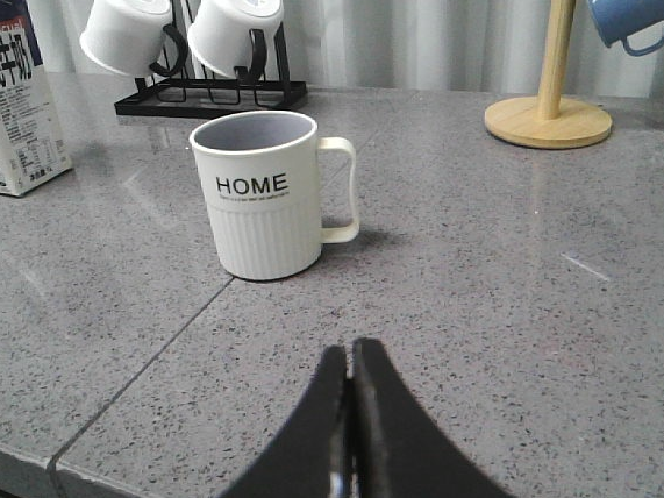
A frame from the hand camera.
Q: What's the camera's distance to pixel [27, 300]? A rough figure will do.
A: 40 centimeters
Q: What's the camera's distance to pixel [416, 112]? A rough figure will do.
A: 68 centimeters
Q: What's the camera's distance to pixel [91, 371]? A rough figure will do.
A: 33 centimeters
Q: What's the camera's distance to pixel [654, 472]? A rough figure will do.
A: 25 centimeters
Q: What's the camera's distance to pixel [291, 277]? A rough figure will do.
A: 40 centimeters
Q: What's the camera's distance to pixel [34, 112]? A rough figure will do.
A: 54 centimeters
